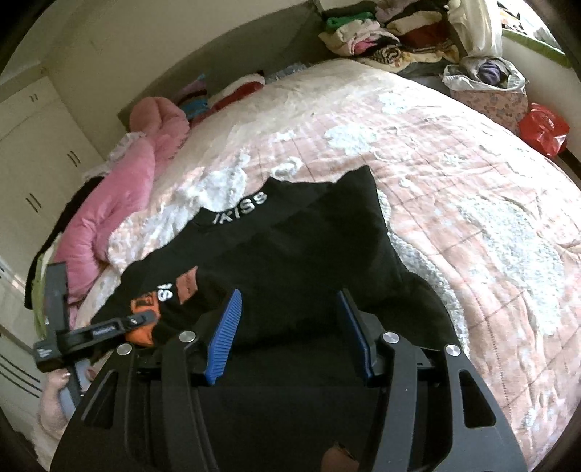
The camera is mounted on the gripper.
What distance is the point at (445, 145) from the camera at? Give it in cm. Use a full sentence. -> From the viewpoint of this photo, the point at (445, 145) is 25.3 cm away.
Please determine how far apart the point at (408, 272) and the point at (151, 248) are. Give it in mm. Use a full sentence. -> A string stretched from the point at (408, 272) to the point at (151, 248) would measure 458 mm.
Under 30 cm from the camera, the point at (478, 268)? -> yep
